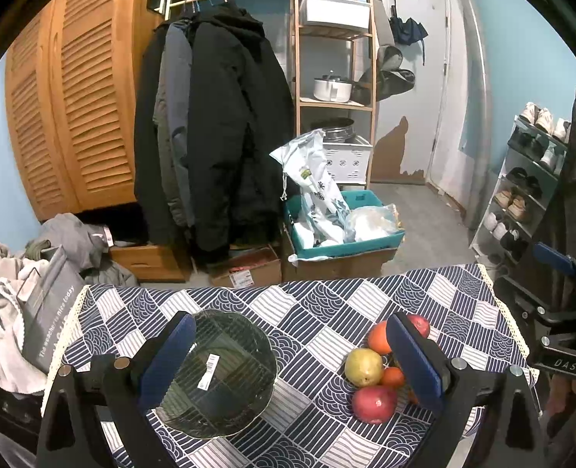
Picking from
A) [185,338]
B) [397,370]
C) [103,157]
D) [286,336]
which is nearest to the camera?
[185,338]

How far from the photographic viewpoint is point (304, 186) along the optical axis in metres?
0.64

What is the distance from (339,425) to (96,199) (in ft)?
3.27

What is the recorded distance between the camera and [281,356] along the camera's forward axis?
0.37 m

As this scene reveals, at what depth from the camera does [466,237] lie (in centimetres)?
126.6

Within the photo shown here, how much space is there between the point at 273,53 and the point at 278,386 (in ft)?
3.62

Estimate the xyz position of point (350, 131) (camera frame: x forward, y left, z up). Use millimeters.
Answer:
(893, -258, 430)

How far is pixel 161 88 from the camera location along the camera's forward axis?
481 mm

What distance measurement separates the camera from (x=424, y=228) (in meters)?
1.34

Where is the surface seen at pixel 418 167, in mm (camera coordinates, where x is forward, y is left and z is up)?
(1759, -1118, 580)

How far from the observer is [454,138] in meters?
1.41

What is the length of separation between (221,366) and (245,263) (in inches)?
21.19

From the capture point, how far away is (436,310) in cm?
45.3

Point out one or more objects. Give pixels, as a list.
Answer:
- fragile glass bowl [218, 374]

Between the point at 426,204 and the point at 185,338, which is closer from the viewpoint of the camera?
the point at 185,338

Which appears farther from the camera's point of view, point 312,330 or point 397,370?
point 312,330

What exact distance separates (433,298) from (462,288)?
110mm

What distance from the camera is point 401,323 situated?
3.74 inches
